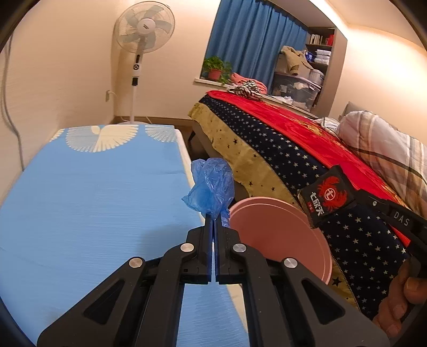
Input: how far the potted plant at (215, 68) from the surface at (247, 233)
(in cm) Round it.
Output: 172 cm
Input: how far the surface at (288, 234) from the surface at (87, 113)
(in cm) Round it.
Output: 106 cm
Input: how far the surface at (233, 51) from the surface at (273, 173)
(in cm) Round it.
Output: 218 cm
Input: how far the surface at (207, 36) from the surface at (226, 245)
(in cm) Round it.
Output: 168 cm
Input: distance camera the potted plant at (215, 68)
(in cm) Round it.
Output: 153 cm
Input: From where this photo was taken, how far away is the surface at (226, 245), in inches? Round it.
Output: 3 in
